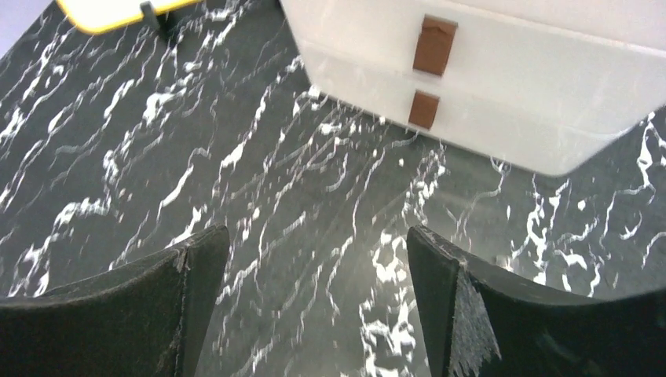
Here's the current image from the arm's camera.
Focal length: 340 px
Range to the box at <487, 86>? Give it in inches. 9
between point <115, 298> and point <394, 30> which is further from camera point <394, 30>
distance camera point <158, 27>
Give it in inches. 16
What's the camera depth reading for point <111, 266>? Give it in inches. 13
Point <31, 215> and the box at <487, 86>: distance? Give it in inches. 18
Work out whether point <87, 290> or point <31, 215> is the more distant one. point <31, 215>
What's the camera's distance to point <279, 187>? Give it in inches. 13
